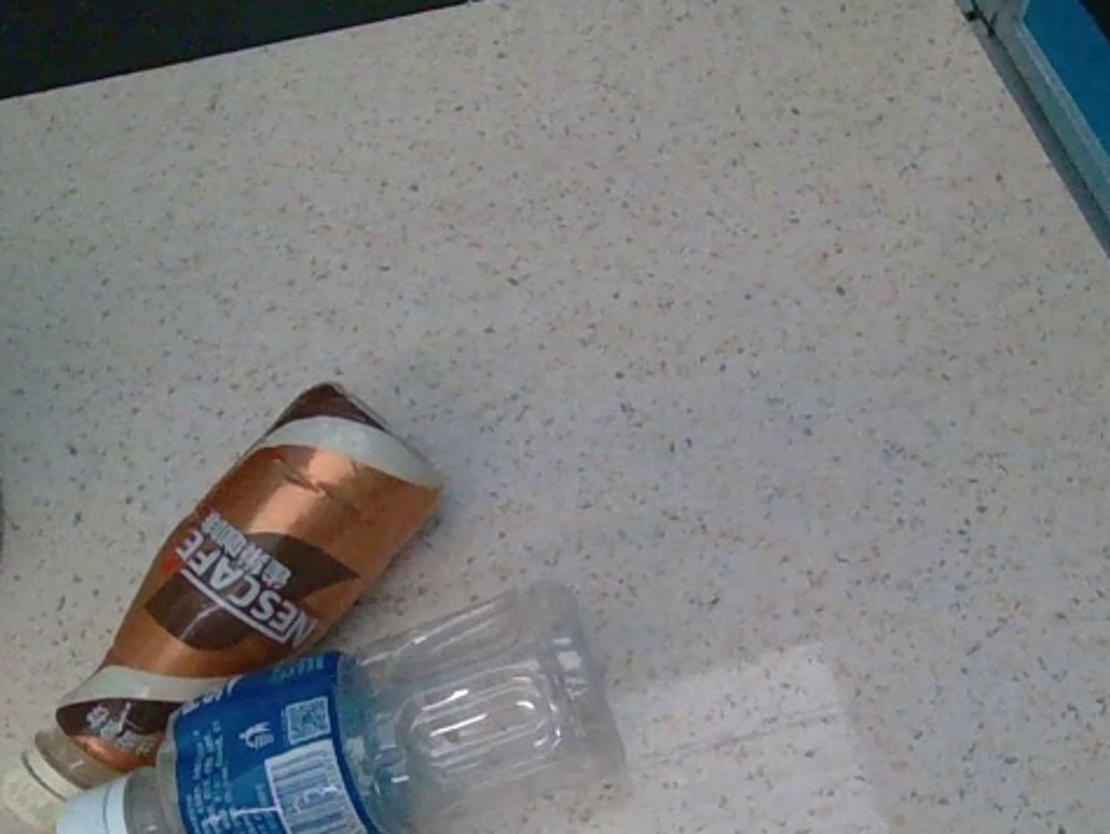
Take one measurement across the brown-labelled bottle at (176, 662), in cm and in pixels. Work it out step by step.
Real span ≈ 14.9 cm
Edges: (57, 792), (391, 431)
Apparent span = √((391 − 57)² + (792 − 431)²) = 492 px
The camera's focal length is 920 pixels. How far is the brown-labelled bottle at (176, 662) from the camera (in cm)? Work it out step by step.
Depth = focal length × real span ÷ apparent span = 920 × 14.9 ÷ 492 = 27.9 cm
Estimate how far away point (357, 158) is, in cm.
42.1
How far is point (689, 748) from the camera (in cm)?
30.4
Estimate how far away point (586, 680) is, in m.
0.25
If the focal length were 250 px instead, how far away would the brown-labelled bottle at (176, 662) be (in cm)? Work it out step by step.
Depth = focal length × real span ÷ apparent span = 250 × 14.9 ÷ 492 = 7.6 cm
